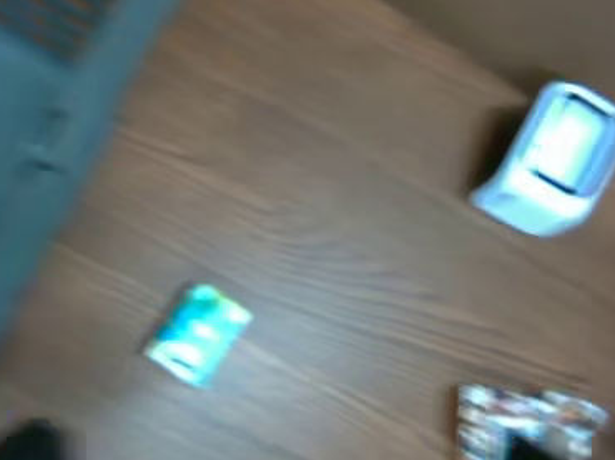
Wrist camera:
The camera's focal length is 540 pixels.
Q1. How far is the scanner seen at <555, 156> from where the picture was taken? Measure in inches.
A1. I'd say 19.6 inches.

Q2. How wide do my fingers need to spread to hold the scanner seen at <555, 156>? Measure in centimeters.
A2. About 10.2 centimeters.

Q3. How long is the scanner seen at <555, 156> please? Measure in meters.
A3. I'd put the scanner seen at <555, 156> at 0.142 meters.

